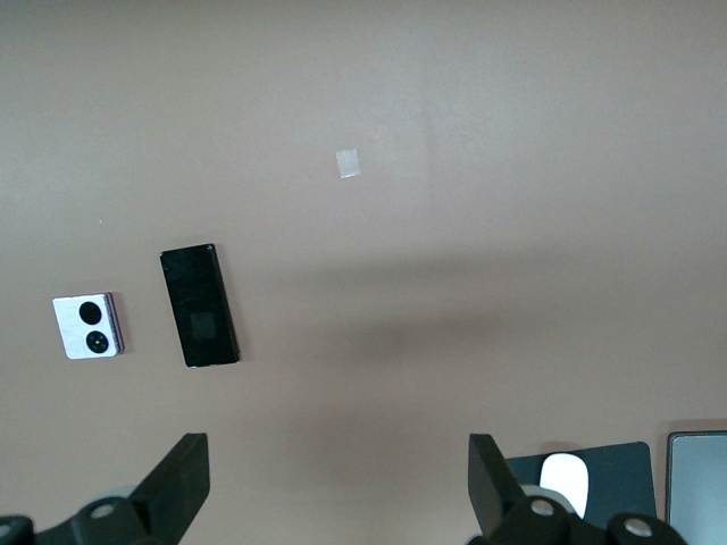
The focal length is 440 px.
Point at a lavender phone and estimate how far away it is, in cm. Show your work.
Position in the image: (85, 327)
Edge pixels: (81, 295), (95, 356)
Size in pixels = √((95 − 81)² + (356 − 295)²) = 63 px
Real size ≈ 8.4 cm
Distance from the camera = focal length × real size / size in pixels = 440 × 8.4 / 63 = 58.7 cm
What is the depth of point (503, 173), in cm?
49.8
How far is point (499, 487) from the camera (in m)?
0.115
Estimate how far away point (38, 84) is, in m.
0.529
